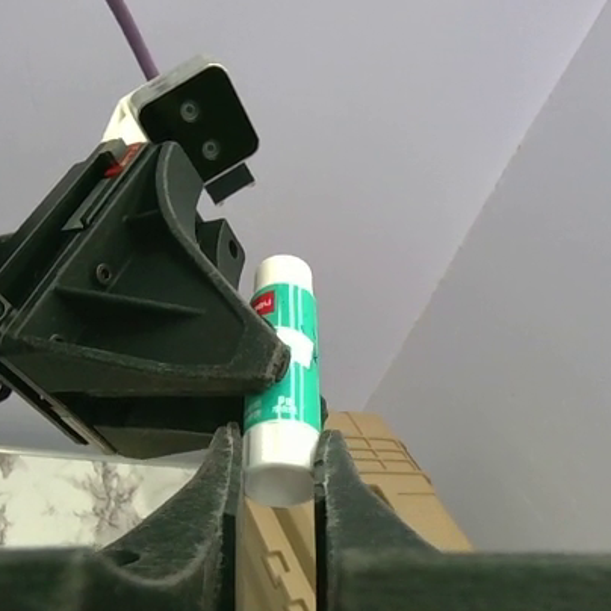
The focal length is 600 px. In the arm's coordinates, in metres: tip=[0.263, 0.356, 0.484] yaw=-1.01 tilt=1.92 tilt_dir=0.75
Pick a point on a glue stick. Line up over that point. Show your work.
Glue stick: pixel (282, 419)
Where the gripper would land: (291, 445)
Offset right in the picture ≈ -0.008 m
Offset up in the picture ≈ -0.008 m (measured in the arm's xy plane; from this camera angle, the point appears above the landing spot)
Picture right, in the arm's axes = (cos(yaw), sin(yaw)) = (cos(-1.01), sin(-1.01)) = (0.532, -0.847)
Picture up, in the arm's axes = (-sin(yaw), cos(yaw)) = (0.847, 0.532)
Move = offset right × picture right + offset up × picture up = -0.008 × (0.532, -0.847) + (-0.008) × (0.847, 0.532) = (-0.011, 0.003) m
Goal = tip + move = (0.263, 0.356) + (-0.011, 0.003) = (0.252, 0.359) m
Distance to move = √((-0.011)² + 0.003²) = 0.011 m
Lined up already (within 0.02 m)? 0.011 < 0.02, so yes
